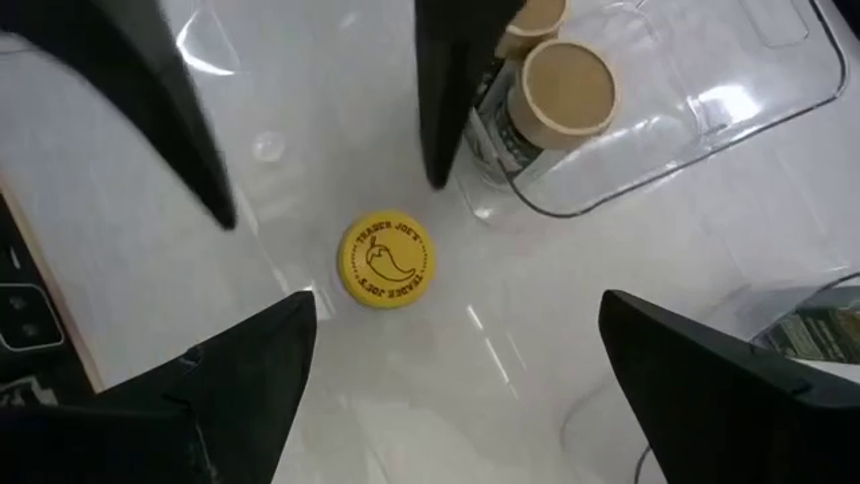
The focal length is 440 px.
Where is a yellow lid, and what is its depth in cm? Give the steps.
Location: (387, 260)
Edges: (386, 210), (386, 308)
Apparent size = 308 - 210 = 98 px
Real size ≈ 4.9 cm
Distance from the camera = focal length × real size / apparent size = 440 × 4.9 / 98 = 22.0 cm
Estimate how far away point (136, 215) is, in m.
0.305
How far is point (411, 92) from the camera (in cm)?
35.0
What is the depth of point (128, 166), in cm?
31.0
